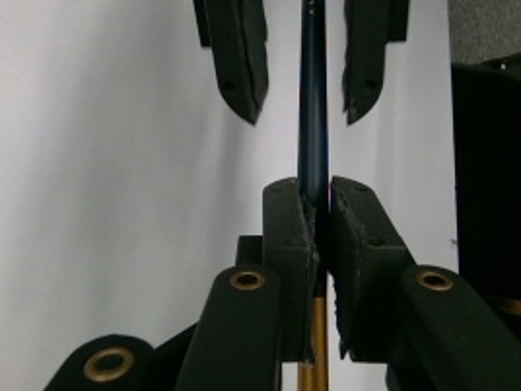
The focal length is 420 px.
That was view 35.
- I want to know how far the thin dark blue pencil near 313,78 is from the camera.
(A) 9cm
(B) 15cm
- A
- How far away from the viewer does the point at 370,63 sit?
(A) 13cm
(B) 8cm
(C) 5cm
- A
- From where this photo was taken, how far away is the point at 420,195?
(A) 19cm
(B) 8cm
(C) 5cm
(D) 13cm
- A
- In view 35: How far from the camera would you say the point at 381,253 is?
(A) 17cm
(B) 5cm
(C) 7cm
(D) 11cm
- C
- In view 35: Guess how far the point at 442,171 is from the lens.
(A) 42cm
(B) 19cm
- B
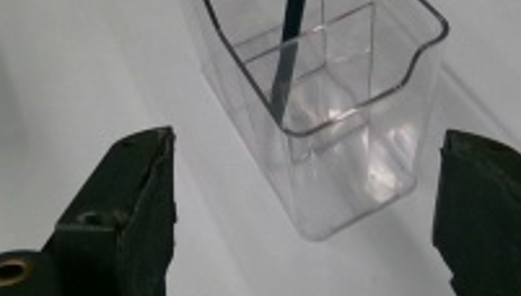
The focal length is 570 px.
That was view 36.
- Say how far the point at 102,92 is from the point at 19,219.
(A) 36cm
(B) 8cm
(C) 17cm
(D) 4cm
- B
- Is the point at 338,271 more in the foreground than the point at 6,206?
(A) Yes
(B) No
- A
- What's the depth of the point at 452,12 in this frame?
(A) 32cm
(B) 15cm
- A
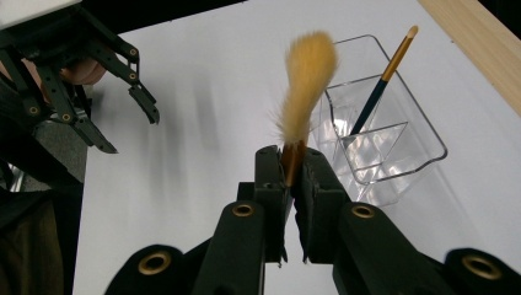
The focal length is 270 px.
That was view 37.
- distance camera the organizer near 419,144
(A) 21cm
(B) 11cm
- A
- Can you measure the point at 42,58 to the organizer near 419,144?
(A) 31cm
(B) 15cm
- A
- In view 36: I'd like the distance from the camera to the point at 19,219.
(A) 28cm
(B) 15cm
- A
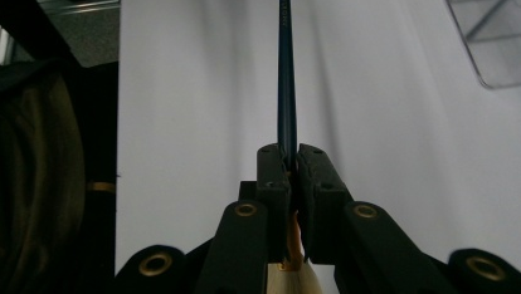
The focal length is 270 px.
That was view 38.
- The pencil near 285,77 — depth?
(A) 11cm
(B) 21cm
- A
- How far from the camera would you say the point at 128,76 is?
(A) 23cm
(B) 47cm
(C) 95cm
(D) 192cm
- A
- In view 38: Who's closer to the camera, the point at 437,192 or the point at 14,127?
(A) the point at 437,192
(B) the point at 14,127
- A
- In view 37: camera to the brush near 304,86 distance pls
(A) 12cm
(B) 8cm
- B
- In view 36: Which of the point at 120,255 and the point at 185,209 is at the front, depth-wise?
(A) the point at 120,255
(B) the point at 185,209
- A
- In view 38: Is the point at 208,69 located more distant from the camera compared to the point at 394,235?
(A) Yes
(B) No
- A
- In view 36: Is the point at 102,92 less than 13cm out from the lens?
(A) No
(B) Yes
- A
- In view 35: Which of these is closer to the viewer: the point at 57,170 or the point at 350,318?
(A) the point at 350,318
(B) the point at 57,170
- A
